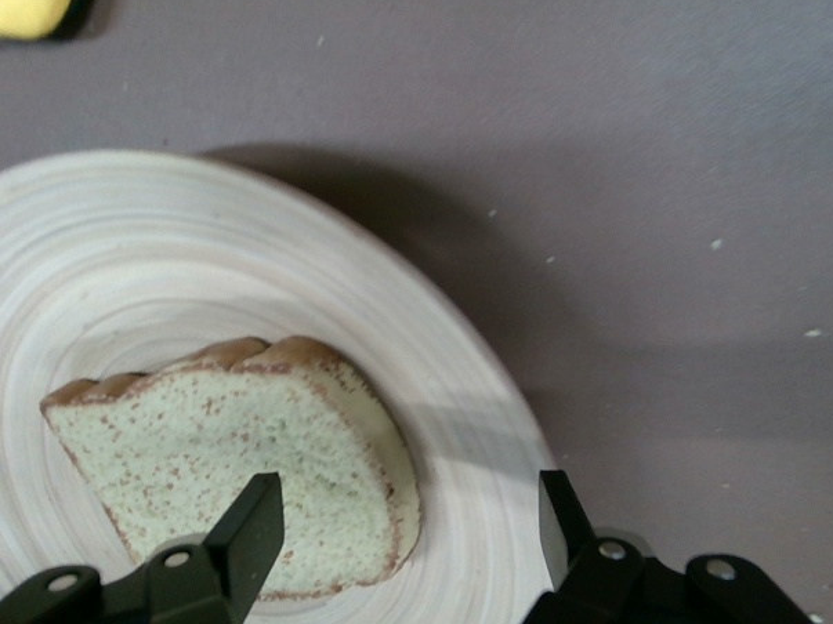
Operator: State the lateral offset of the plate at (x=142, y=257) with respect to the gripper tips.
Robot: left 3.9 in
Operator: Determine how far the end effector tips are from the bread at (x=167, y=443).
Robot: 4.2 in
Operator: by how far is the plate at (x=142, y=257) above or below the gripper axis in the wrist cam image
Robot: up 2.7 in
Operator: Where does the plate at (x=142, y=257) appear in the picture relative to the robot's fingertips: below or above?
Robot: above
